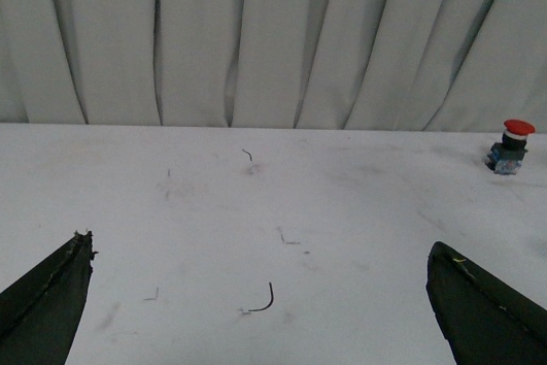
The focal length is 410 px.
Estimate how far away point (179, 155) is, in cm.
62.5
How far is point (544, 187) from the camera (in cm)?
58.9
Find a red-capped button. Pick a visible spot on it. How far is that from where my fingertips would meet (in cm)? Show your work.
Where the fingertips would meet: pixel (253, 237), depth ≈ 10.2 cm
Red-capped button: pixel (518, 127), depth ≈ 58.3 cm
Forward = object depth - fingertip depth = 58.3 - 10.2 = 48.1 cm
Right of the fingertips ≈ 42.3 cm
Down from the fingertips ≈ -5.5 cm
Straight-line distance = √(forward² + right² + down²) = √(48.1² + 42.3² + (-5.5)²) = 64.3 cm
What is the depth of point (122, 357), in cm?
34.4
